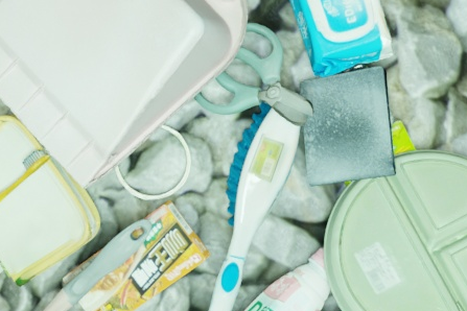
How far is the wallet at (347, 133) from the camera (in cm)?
103.9
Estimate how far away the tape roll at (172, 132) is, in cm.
107.0
